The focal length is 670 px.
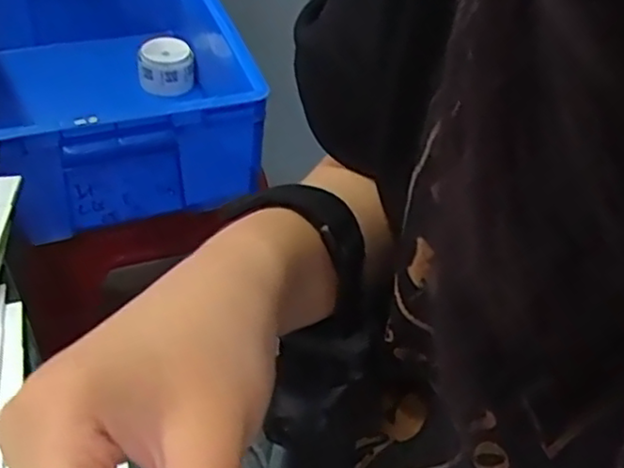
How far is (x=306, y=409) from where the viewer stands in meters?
0.26

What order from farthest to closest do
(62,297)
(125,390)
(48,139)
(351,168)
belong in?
(62,297)
(48,139)
(351,168)
(125,390)

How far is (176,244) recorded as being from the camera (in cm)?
81.2

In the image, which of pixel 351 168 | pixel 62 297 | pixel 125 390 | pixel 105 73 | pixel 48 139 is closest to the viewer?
pixel 125 390

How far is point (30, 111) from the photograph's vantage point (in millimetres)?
1014

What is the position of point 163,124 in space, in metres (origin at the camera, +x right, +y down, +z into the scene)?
(-0.142, -0.104, 0.642)

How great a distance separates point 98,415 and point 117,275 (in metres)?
0.68

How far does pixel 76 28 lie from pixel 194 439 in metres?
0.97

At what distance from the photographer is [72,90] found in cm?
100.8

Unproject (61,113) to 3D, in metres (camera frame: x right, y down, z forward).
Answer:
(-0.381, -0.184, 1.022)

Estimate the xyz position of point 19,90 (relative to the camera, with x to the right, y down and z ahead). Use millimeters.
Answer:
(-436, -213, 999)

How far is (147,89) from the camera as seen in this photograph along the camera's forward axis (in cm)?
89.7

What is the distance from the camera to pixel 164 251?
0.81m

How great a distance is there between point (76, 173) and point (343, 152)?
0.42 m

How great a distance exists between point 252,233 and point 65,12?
2.853 feet

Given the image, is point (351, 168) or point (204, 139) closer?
point (351, 168)

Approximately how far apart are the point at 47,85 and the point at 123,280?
38.0cm

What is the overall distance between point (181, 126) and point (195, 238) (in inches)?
7.74

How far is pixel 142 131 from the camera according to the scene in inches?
25.13

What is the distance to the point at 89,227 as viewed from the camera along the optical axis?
2.351ft

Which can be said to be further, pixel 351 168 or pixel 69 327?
pixel 69 327

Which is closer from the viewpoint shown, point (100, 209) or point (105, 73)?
point (100, 209)

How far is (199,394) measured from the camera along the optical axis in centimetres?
16.4
